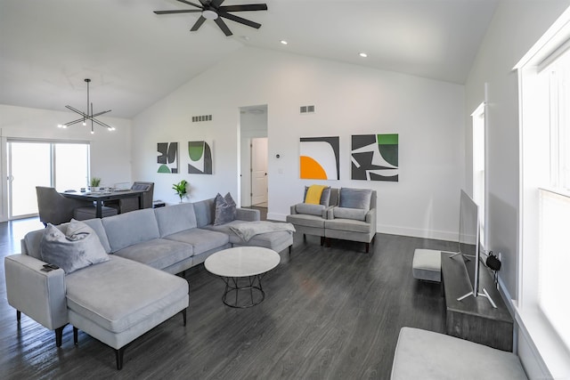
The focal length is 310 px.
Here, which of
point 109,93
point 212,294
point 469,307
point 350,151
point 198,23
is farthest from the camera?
point 109,93

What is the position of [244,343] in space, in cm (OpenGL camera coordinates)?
(-33, -123, -247)

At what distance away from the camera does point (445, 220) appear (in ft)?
18.4

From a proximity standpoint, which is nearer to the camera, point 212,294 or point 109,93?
point 212,294

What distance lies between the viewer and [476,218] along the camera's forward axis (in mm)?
2199

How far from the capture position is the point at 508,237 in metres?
2.22

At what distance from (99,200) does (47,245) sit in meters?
3.53

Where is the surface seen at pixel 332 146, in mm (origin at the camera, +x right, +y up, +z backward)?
(1013, 928, -6527)

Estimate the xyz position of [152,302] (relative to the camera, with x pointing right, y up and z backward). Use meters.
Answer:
(-0.99, -0.84, -2.29)

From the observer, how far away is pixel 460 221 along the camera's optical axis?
3.15m

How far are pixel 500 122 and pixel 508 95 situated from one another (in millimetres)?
337

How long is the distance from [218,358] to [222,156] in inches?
250

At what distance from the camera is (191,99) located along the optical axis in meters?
8.54

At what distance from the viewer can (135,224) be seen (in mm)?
3705

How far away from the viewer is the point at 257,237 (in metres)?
4.21

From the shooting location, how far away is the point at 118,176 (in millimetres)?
9594

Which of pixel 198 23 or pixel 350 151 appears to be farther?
pixel 350 151

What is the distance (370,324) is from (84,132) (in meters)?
9.19

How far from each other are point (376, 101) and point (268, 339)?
5009 millimetres

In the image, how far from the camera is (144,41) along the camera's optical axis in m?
6.13

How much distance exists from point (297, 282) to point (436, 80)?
4.41 metres

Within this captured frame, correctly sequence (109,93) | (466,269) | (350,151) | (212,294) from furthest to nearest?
(109,93), (350,151), (212,294), (466,269)

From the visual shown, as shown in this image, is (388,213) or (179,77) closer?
(388,213)
